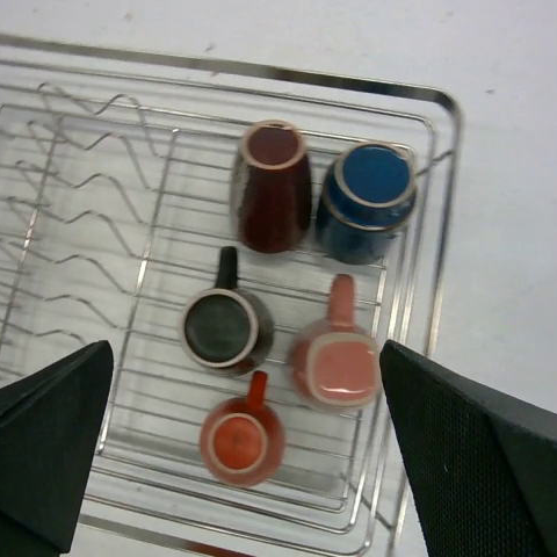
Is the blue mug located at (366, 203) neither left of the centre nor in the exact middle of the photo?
yes
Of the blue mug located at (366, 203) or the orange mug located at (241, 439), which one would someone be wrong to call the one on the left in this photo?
the blue mug
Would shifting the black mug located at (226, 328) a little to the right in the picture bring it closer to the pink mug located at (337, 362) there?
yes
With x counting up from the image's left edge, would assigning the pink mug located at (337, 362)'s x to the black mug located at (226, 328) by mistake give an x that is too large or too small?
too large
